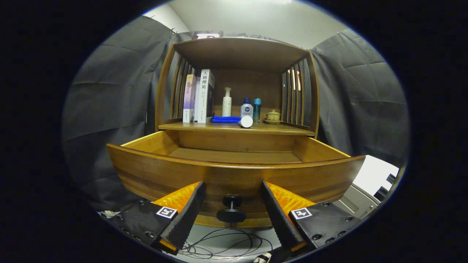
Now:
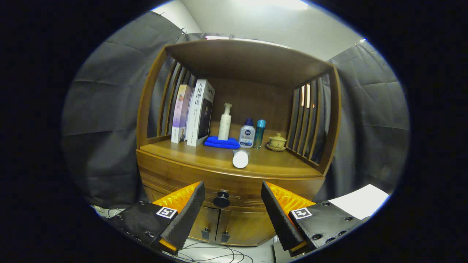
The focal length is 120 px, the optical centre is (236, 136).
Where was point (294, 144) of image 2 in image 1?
[288, 116]
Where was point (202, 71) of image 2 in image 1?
[202, 63]
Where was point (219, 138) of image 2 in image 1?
[223, 115]
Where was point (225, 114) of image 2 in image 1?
[226, 96]
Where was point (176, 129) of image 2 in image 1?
[187, 111]
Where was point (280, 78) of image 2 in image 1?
[269, 65]
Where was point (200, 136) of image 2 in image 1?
[208, 115]
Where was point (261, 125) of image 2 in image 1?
[257, 102]
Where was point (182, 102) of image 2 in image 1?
[190, 88]
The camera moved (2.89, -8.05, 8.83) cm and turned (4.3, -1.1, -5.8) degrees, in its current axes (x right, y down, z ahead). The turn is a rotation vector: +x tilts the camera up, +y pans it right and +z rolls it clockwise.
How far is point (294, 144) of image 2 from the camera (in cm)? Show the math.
Match in image 1: (288, 116)
Lens distortion: too large to triangulate
Depth by eye ≈ 49.3 cm
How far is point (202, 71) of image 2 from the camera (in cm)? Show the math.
Match in image 1: (202, 63)
Lens distortion: too large to triangulate
Depth by eye ≈ 47.9 cm
